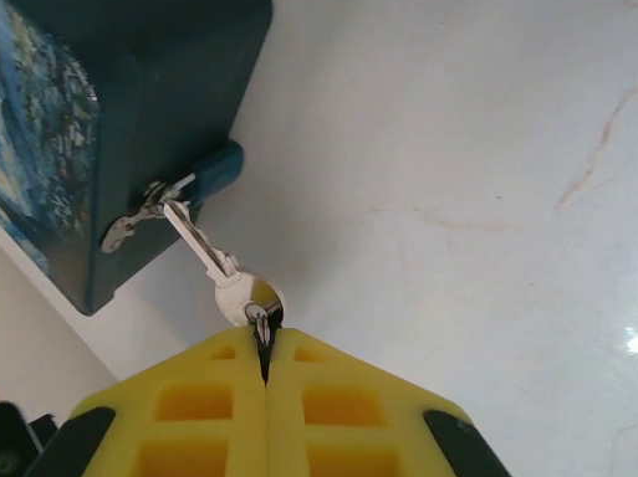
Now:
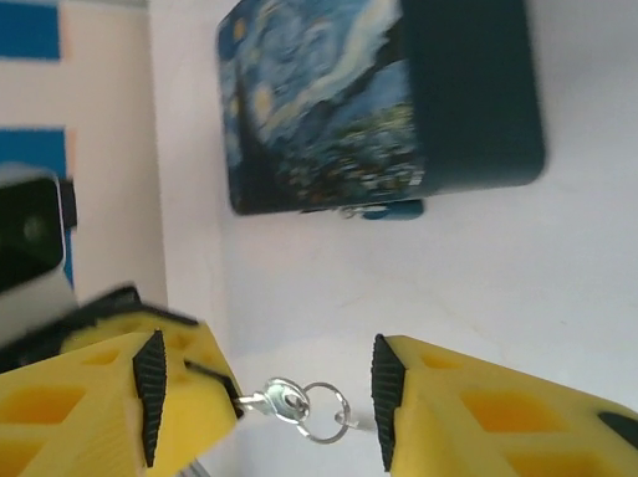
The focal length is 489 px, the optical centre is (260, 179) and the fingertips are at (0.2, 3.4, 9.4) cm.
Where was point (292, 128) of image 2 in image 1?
[23, 172]
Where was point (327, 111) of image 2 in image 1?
[11, 114]
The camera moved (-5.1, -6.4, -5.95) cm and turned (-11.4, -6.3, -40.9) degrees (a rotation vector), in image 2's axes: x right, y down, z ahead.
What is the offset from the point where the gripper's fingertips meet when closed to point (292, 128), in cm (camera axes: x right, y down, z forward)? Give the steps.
Same point in image 1: (23, 172)
Lens distortion: small
Corrected for the turn = (23, 172) rotated by (11.4, 6.3, 40.9) degrees = (167, -55)
Shift in y = -55 - 128 = -183 px
Pixels from centre = -55 - 179 = -234 px
Depth = (focal length * move down - pixels from centre * move ahead) / shift = (489 * (-6.4) - (-234) * (-5.95)) / (-183) = (-3129.6 - 1392.3) / (-183) = -4521.9 / (-183) = 24.7 cm
Right of the camera = (x - centre x) * depth / focal length = (292 - 260) * 24.7 / 489 = 1.6 cm
Down from the camera = (y - centre y) * depth / focal length = (128 - 179) * 24.7 / 489 = -2.6 cm
From the fingertips = (right, down, depth) - fingertips = (1.6, -2.6, 24.7) - (0.2, 3.4, 9.4) = (1.4, -6.0, 15.3) cm
Would the fingertips close on that exact spot? no
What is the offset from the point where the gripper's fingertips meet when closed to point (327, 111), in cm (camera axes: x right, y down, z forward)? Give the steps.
Same point in image 1: (11, 114)
Lens distortion: small
Corrected for the turn = (11, 114) rotated by (11.4, 6.3, 40.9) degrees = (194, -114)
Shift in y = -114 - 111 = -225 px
Pixels from centre = -114 - 179 = -293 px
Depth = (focal length * move down - pixels from centre * move ahead) / shift = (489 * (-6.4) - (-293) * (-5.95)) / (-225) = (-3129.6 - 1743.35) / (-225) = -4872.95 / (-225) = 21.7 cm
Right of the camera = (x - centre x) * depth / focal length = (327 - 260) * 21.7 / 489 = 3.0 cm
Down from the camera = (y - centre y) * depth / focal length = (111 - 179) * 21.7 / 489 = -3.0 cm
From the fingertips = (right, down, depth) - fingertips = (3.0, -3.0, 21.7) - (0.2, 3.4, 9.4) = (2.8, -6.4, 12.3) cm
Would the fingertips close on that exact spot? no
